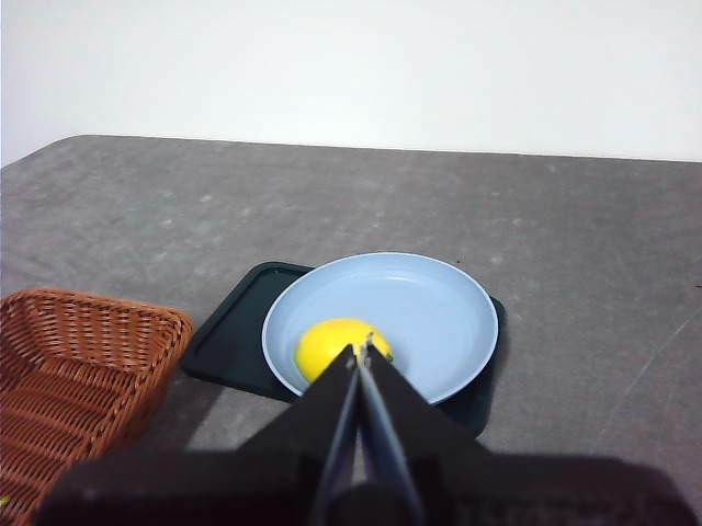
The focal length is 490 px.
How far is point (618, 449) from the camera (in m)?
0.345
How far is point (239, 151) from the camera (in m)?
0.839
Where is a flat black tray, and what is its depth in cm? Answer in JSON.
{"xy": [233, 334], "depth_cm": 46.4}
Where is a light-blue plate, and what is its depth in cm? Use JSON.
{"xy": [428, 307], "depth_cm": 45.7}
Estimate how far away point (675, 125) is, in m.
0.657
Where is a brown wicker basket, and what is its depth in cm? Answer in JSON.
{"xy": [66, 373], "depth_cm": 43.6}
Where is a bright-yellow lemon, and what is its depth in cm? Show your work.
Position in the image: (329, 344)
Edge pixels: (294, 358), (379, 333)
Size in pixels = √((379 - 294)² + (358 - 333)²) = 89 px
Actual size ≈ 6.8 cm
Distance = focal length × actual size / size in pixels = 490 × 6.8 / 89 = 37.4 cm
